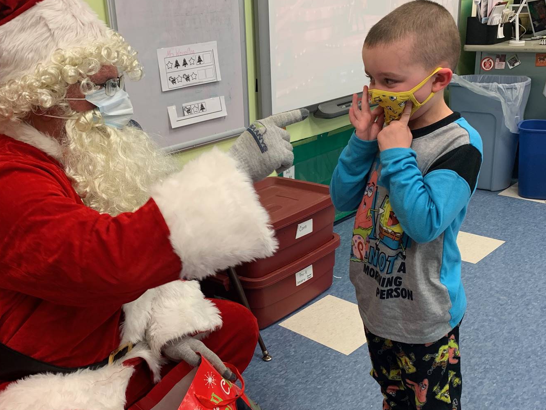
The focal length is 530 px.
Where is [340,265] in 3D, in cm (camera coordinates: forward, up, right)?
(250, -29, 32)

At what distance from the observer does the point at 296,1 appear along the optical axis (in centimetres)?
239

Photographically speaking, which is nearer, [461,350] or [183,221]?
[183,221]

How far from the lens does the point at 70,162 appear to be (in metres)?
1.07

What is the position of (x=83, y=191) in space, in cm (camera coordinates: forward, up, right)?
(108, 3, -39)

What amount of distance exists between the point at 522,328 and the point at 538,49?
6.53ft

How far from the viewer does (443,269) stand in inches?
42.8

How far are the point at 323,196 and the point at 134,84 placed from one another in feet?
2.72

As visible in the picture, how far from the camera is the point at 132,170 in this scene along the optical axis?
1143mm

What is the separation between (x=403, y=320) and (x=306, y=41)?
5.65 ft

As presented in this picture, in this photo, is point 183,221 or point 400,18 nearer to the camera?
point 183,221

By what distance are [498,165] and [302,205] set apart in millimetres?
1689

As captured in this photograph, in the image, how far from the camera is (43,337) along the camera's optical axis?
1.07 metres

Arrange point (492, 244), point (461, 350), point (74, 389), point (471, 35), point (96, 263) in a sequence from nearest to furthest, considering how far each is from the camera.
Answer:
point (96, 263), point (74, 389), point (461, 350), point (492, 244), point (471, 35)

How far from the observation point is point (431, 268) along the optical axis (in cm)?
108

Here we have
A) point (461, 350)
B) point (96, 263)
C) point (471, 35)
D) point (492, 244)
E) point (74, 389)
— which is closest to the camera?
point (96, 263)

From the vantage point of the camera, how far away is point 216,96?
2.17 meters

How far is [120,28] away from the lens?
180cm

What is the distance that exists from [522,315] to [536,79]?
6.23 feet

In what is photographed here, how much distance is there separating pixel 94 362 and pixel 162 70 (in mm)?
1160

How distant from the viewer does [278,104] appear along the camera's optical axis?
243 centimetres

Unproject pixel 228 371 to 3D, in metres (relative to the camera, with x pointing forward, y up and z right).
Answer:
(1.24, -0.40, -0.11)

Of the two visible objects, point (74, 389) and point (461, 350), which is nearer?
point (74, 389)
